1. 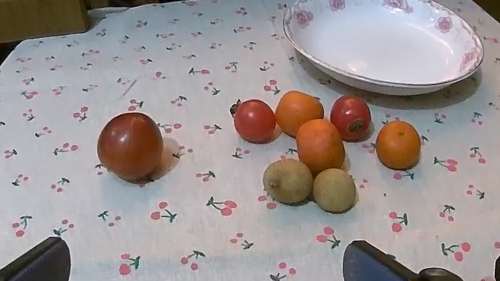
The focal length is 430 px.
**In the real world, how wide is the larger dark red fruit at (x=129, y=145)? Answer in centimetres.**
4

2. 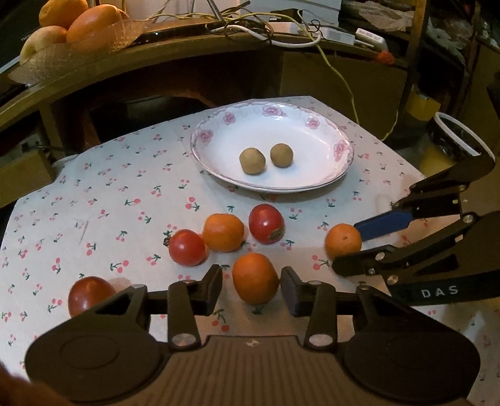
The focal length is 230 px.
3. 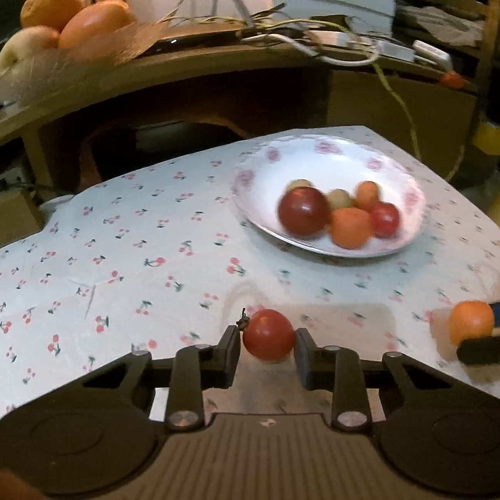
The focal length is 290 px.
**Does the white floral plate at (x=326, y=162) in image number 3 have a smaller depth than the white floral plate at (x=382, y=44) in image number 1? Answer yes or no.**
yes

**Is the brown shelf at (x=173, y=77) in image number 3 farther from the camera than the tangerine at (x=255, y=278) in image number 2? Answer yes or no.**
yes

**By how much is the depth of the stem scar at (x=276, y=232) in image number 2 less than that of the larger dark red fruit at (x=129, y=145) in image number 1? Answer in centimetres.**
7

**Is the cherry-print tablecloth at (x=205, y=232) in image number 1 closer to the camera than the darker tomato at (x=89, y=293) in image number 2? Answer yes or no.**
no

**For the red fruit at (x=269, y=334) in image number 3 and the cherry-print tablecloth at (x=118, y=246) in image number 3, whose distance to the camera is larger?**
cherry-print tablecloth

